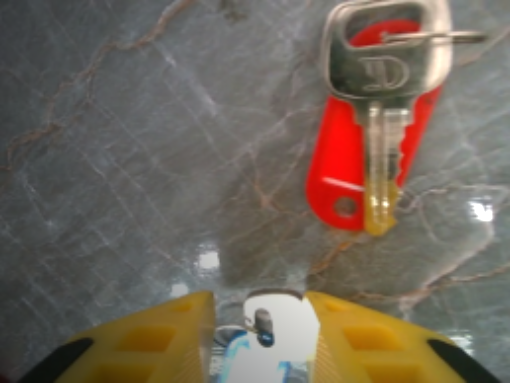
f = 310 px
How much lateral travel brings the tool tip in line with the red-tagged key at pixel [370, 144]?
About 1.0 inches to the right, I think.
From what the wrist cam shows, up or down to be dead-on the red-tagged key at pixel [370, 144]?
Nudge it up.
